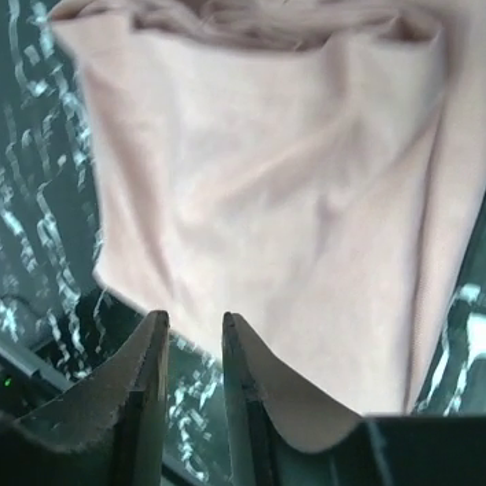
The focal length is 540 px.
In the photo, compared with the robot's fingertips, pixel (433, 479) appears lower.
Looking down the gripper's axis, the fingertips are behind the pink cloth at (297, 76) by 8.7 cm.
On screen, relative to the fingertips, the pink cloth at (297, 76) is higher.
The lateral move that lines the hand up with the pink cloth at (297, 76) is 3.6 cm to the right.
